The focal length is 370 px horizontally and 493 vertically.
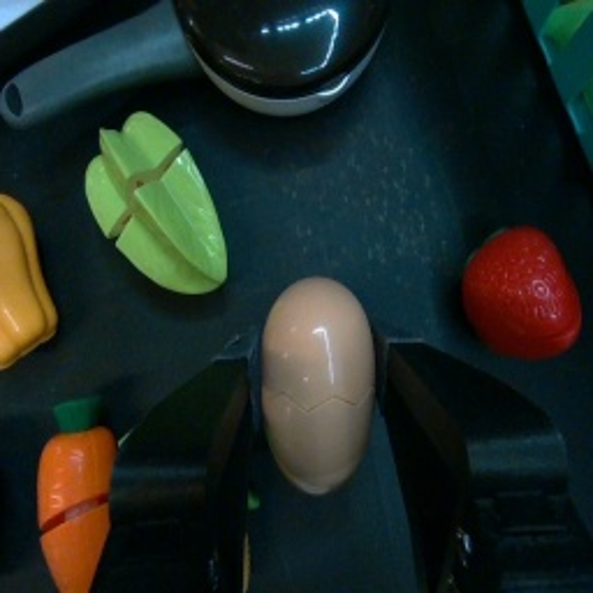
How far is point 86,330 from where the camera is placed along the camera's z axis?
184 mm

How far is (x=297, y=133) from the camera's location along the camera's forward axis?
0.19 m

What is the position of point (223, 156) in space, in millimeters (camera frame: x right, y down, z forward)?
(-39, -54, 188)

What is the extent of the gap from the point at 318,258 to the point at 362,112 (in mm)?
63

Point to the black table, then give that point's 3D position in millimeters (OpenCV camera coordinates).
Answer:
(441, 186), at (74, -42, 187)

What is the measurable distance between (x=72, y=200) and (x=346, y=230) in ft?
0.47

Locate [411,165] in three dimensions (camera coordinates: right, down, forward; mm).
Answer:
(58, -50, 188)

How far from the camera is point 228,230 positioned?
0.607 ft

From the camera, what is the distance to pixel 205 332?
0.596 ft

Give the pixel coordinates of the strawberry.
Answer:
[524, 290]

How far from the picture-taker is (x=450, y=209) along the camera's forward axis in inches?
7.30

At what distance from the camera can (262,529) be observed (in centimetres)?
18.0

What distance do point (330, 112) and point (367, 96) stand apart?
0.069 feet

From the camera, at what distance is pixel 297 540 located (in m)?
0.18

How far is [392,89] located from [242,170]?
0.09 metres

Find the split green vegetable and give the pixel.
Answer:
[158, 200]

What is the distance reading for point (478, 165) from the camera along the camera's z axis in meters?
0.19

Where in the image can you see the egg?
[316, 383]
